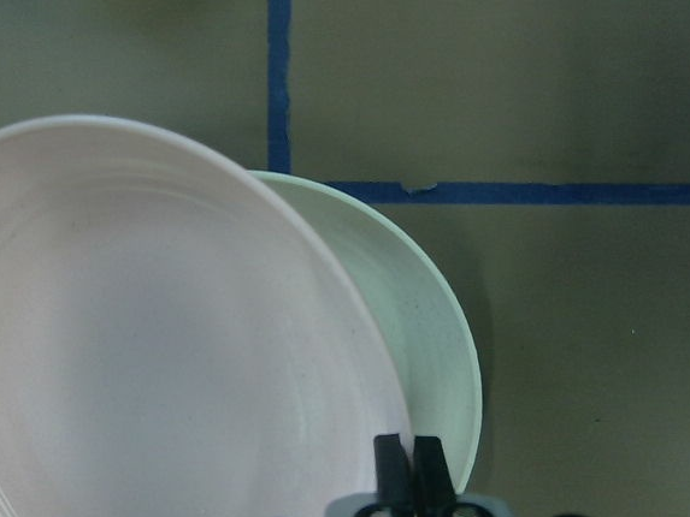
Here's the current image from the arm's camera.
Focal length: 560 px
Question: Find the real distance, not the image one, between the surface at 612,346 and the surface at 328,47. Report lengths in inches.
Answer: 7.5

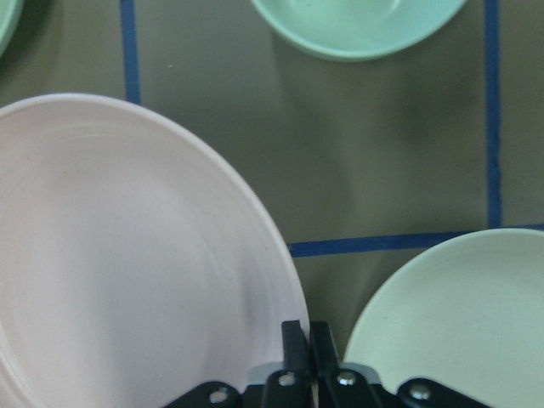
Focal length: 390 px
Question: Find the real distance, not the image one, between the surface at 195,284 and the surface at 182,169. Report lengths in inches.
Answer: 2.3

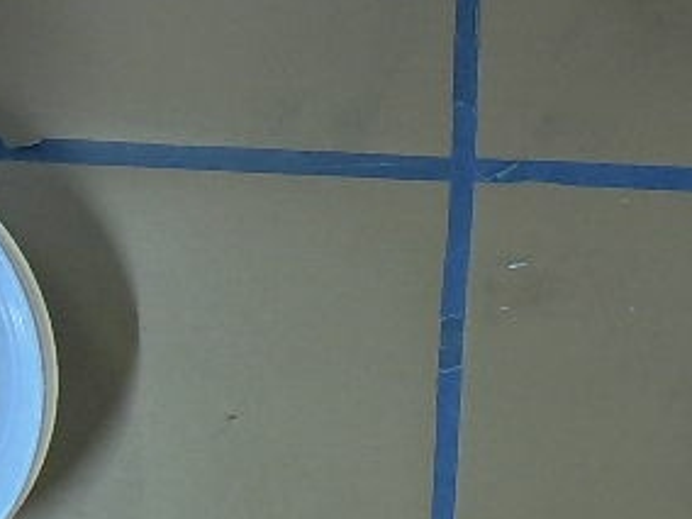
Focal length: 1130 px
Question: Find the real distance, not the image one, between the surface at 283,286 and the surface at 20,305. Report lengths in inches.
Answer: 4.2

